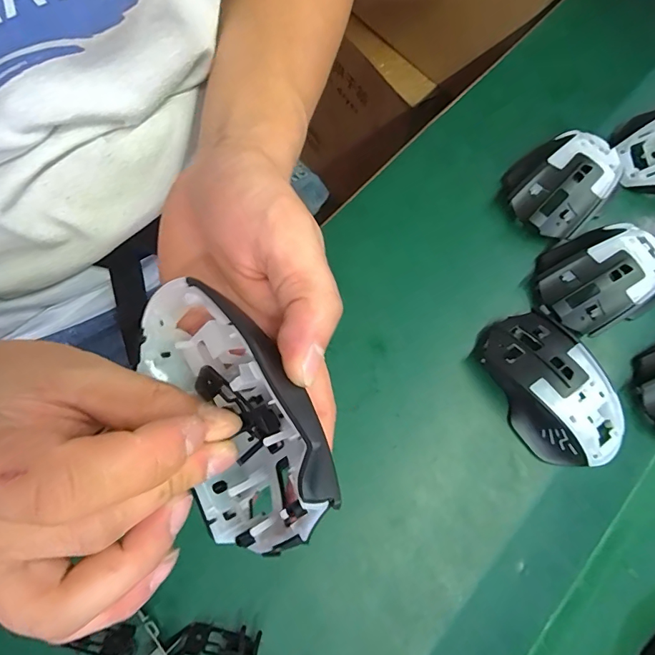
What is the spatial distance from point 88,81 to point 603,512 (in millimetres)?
419

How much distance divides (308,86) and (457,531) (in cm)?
30.0

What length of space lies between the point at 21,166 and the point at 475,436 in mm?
335

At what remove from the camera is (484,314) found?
1.103 ft

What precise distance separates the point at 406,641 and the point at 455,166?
0.357m

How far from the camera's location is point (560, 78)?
15.89 inches

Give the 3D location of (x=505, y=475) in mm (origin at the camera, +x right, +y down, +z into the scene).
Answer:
(125, 104, 303)

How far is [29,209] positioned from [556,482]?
1.278 feet

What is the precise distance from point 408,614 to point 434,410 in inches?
5.16

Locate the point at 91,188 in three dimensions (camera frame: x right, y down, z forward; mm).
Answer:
(-152, -89, 277)

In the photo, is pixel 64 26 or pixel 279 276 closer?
pixel 279 276

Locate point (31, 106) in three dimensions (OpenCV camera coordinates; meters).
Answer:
(-0.156, -0.116, 0.227)

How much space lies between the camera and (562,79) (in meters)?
0.404

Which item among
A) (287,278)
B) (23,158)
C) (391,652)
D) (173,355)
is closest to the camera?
(287,278)

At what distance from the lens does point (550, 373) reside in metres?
0.290

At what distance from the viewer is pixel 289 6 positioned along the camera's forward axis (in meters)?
0.263

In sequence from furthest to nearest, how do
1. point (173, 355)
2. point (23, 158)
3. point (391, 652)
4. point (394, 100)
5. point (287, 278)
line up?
point (394, 100) → point (391, 652) → point (23, 158) → point (173, 355) → point (287, 278)

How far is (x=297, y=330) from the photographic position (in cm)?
15.9

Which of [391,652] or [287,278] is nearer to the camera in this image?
[287,278]

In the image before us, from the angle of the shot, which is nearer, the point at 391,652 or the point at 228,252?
the point at 228,252

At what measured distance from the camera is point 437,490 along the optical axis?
29.8 cm

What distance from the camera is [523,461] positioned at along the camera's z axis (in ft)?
1.001

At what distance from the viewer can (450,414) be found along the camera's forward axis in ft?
1.034
